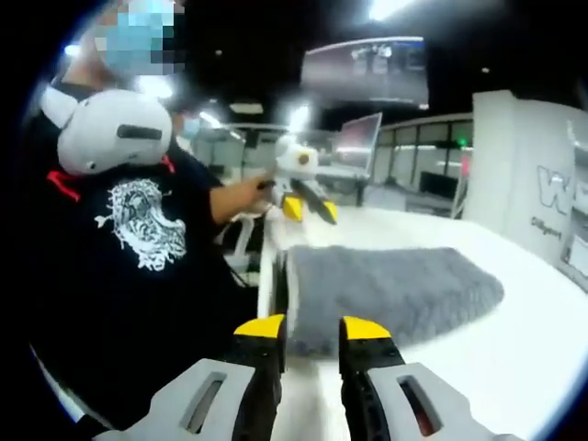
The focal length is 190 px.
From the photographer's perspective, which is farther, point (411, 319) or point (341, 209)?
point (341, 209)

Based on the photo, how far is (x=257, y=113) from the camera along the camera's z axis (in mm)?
3722

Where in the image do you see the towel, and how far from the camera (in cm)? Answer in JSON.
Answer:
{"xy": [386, 289], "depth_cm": 21.2}

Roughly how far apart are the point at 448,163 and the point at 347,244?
13.597ft

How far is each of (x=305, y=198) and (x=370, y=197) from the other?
2.573m

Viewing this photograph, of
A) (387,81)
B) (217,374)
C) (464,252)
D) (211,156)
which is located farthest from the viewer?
(211,156)

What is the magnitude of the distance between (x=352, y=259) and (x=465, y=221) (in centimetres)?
112.1

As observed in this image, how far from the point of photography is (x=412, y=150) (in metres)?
4.043

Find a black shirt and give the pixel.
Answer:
(138, 239)

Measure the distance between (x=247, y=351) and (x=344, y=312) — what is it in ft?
0.412

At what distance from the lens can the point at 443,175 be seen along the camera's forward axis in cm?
322.3

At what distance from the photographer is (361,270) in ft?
0.810

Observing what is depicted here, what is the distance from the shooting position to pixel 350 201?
88.7cm

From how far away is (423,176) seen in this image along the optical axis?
3.682m

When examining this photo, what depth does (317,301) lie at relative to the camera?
0.187m

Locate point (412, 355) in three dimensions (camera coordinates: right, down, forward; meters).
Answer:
(0.096, 0.114, 0.130)

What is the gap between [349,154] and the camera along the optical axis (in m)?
0.788

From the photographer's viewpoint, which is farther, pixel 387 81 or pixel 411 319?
pixel 387 81

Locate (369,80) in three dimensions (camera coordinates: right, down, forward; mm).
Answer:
(254, -600, 590)
